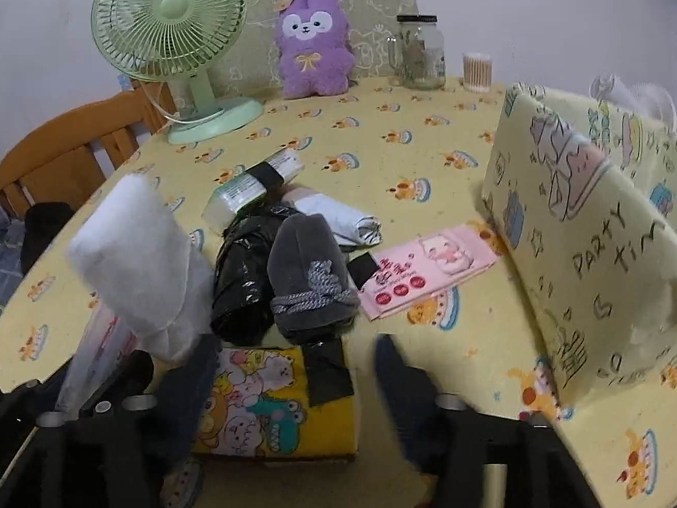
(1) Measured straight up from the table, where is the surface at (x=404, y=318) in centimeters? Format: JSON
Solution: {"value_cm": 0}
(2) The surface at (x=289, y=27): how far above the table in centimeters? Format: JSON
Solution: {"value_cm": 14}
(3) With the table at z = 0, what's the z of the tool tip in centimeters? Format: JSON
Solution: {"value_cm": 3}
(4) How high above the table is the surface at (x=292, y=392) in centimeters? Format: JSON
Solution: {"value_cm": 3}
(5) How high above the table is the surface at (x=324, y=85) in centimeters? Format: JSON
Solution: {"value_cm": 2}
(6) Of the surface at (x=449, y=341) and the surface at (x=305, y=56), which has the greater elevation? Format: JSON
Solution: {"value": "surface at (x=305, y=56)"}
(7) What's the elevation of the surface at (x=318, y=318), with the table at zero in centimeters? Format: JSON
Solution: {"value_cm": 3}
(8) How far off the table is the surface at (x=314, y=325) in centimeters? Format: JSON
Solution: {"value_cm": 3}
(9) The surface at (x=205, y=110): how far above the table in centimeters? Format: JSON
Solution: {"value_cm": 3}
